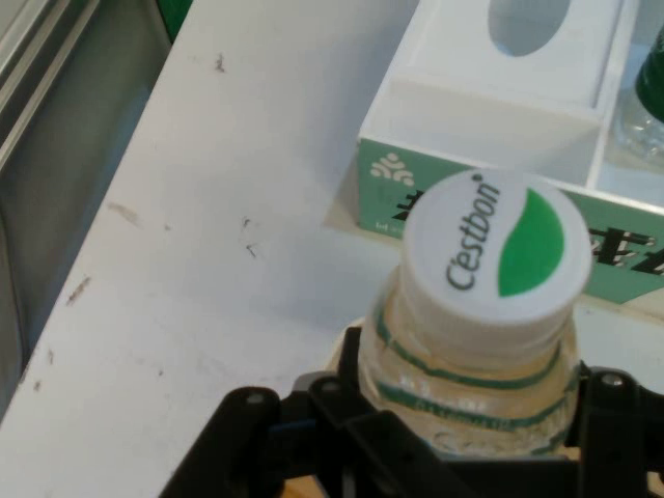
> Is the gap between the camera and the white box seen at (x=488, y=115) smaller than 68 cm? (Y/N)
Y
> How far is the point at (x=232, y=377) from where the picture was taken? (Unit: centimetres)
32.3 cm
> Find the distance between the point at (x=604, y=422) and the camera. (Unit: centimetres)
11.4 cm
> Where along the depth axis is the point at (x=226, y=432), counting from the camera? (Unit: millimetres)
118 mm
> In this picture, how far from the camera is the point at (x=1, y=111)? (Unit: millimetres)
437 mm
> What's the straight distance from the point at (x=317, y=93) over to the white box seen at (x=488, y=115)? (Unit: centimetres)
14.6 cm
